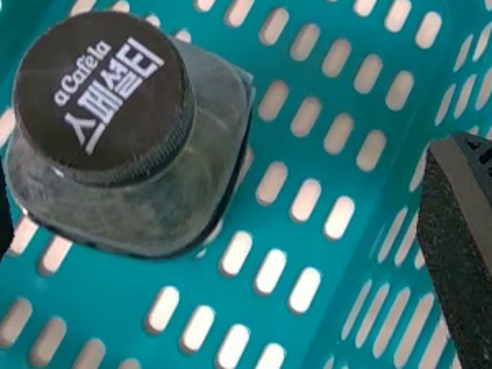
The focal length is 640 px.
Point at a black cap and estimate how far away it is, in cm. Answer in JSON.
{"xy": [102, 91], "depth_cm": 14.4}
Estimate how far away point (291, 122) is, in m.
0.317
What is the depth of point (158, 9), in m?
0.329
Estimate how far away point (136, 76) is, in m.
0.145
